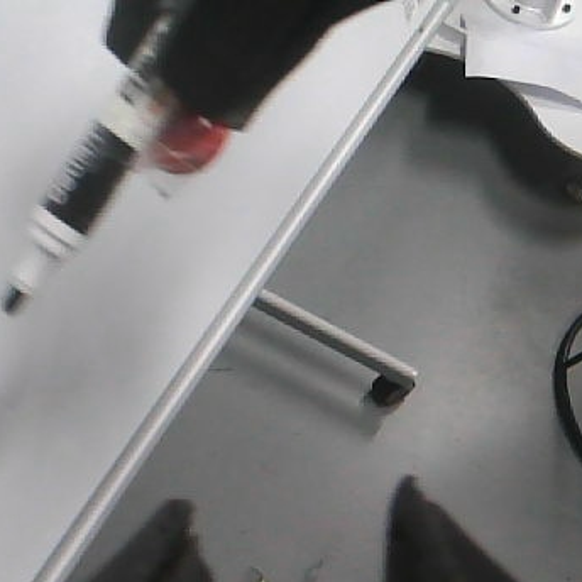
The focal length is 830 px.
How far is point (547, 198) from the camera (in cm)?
166.5
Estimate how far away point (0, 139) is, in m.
0.355
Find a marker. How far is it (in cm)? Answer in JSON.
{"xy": [141, 109], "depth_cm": 23.7}
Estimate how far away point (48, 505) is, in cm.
41.2
